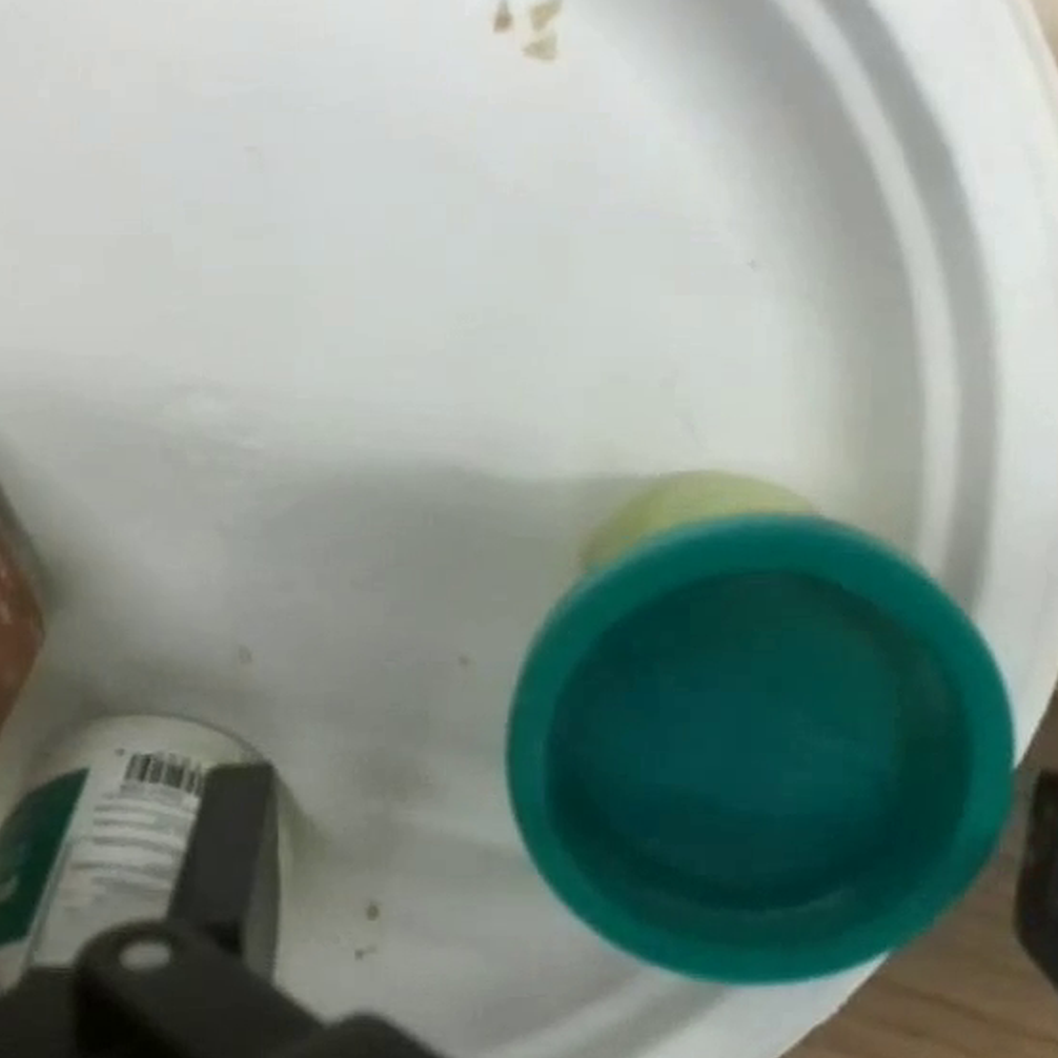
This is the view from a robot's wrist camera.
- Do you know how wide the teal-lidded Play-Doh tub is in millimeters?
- About 53 millimeters across.
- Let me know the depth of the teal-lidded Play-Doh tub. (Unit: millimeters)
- The camera is 150 millimeters from the teal-lidded Play-Doh tub.
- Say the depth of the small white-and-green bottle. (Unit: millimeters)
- Roughly 160 millimeters.
